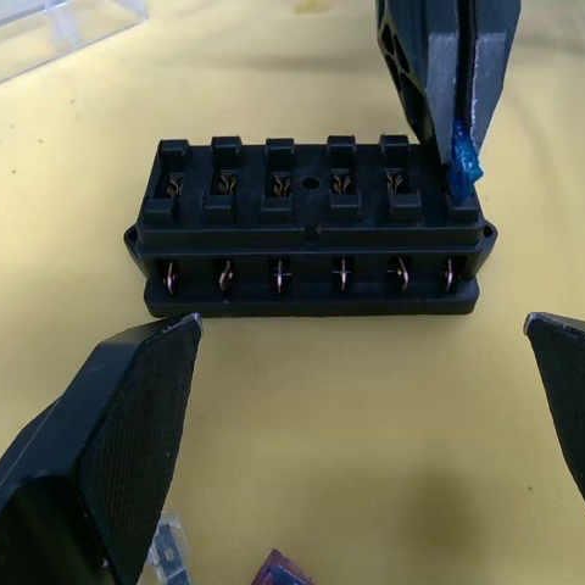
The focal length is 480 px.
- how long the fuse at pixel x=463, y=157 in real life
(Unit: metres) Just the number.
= 0.018
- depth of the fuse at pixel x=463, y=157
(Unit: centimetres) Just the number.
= 12.1
